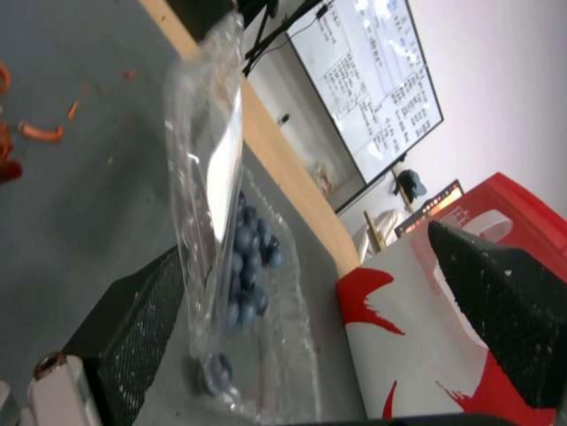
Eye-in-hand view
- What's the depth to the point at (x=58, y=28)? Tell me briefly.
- Looks like 0.201 m.
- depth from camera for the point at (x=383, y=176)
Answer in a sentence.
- The point at (x=383, y=176) sits about 3.178 m away.
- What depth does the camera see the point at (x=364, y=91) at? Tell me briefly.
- 2.651 m.
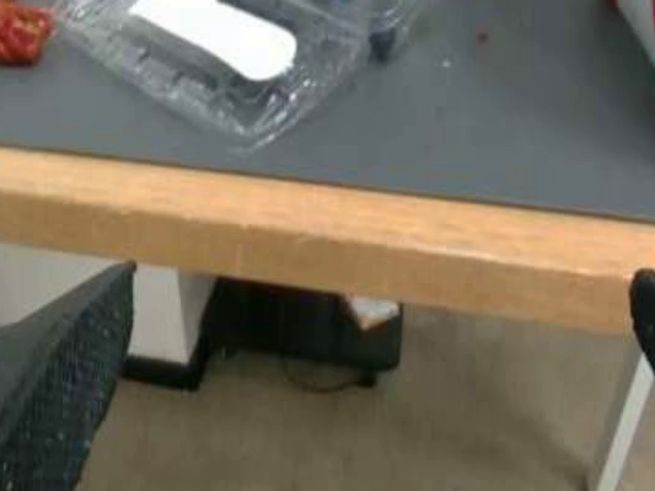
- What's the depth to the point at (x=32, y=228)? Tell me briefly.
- Looks like 0.269 m.
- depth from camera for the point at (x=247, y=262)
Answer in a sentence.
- The point at (x=247, y=262) sits about 0.255 m away.
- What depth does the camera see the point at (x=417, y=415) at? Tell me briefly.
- 1.232 m.
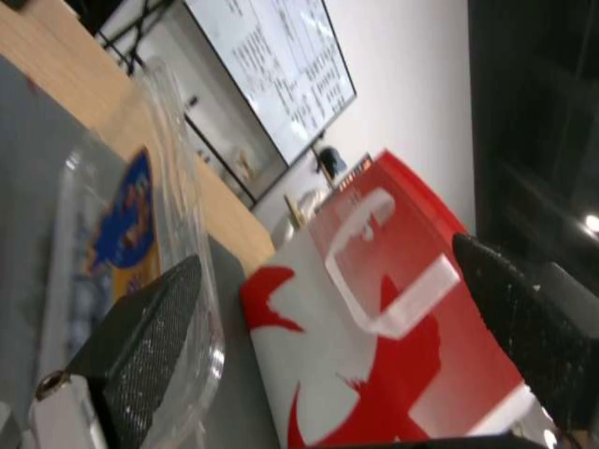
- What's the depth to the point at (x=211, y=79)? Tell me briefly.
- Looks like 2.788 m.
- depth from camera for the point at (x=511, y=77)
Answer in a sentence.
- The point at (x=511, y=77) sits about 3.505 m away.
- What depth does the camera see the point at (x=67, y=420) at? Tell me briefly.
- 0.060 m.
